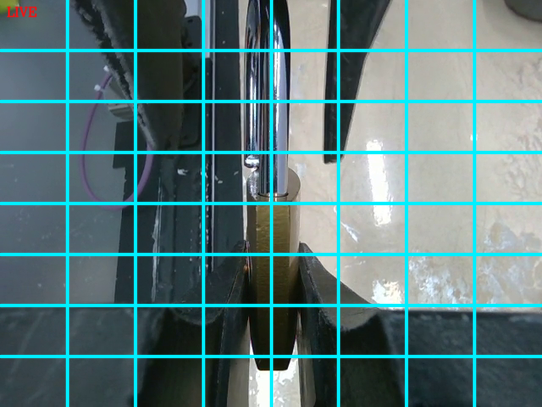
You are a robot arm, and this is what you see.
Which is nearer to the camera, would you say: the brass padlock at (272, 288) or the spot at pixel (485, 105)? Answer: the brass padlock at (272, 288)
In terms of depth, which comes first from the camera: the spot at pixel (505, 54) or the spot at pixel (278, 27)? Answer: the spot at pixel (278, 27)
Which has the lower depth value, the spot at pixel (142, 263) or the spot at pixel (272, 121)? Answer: the spot at pixel (272, 121)
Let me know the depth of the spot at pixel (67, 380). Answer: 0.030 m
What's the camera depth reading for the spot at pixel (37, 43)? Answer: 0.507 m
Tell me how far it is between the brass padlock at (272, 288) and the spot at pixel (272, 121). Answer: 0.047 m
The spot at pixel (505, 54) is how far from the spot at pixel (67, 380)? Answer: 0.491 m
